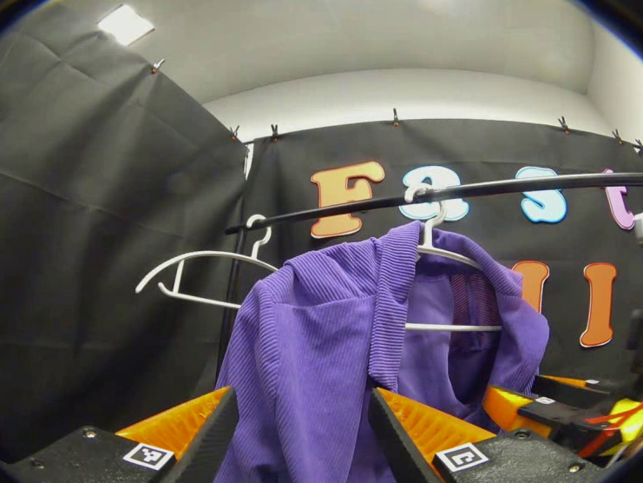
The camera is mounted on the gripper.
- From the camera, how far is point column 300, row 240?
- The distance from the camera to point column 300, row 240 is 1009 mm.
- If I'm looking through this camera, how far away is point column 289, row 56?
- The distance between the lens and point column 289, row 56 is 1926 mm.
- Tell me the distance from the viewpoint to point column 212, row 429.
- The distance between the camera and point column 212, row 429 comes out to 91 mm.
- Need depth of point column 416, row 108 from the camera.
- Looking through the camera, point column 416, row 108 is about 1741 mm away.
